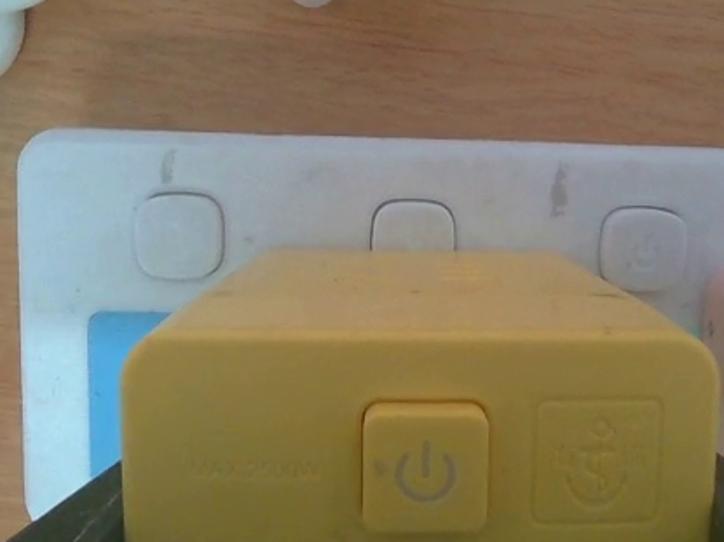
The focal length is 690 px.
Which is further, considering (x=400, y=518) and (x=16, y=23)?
(x=16, y=23)

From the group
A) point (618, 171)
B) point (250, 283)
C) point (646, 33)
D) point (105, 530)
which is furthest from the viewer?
point (646, 33)

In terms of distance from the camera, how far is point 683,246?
122 millimetres

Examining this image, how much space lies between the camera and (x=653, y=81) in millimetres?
144

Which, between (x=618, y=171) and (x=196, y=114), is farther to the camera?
(x=196, y=114)

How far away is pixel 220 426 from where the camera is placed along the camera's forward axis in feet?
0.221

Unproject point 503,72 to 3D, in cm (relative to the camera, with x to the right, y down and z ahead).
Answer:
(3.1, -4.4, 14.6)

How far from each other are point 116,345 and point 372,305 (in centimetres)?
7.0

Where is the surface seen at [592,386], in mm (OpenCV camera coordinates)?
(22, 11, 66)

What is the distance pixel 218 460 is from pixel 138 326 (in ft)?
0.221

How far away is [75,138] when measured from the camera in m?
0.126

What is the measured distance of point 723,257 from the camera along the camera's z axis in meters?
0.122

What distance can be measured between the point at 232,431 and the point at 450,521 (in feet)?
0.074

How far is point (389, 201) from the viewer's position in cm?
12.4

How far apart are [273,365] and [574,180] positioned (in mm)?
76

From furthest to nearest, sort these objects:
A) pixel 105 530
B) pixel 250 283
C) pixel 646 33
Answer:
pixel 646 33 → pixel 250 283 → pixel 105 530

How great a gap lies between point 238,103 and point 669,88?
0.095 m

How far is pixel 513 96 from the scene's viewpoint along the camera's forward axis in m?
0.147

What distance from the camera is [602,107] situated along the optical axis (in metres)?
0.146

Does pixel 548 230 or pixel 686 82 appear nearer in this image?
pixel 548 230

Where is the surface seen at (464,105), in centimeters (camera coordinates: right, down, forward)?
(2.3, -3.7, 14.8)

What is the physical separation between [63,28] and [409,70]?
7.6 cm

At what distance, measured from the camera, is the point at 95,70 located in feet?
0.500
